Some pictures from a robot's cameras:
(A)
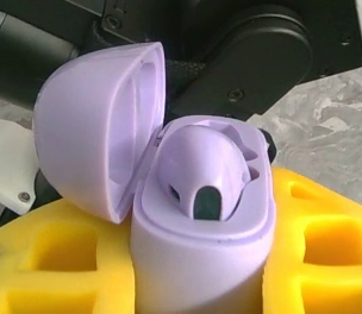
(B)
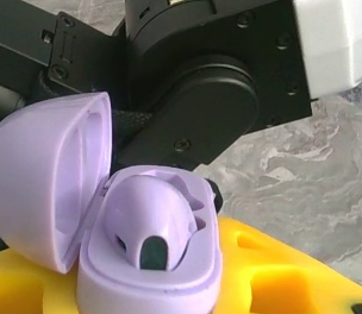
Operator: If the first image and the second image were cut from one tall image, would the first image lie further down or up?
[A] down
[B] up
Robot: A
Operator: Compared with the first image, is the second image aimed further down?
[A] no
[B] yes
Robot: A
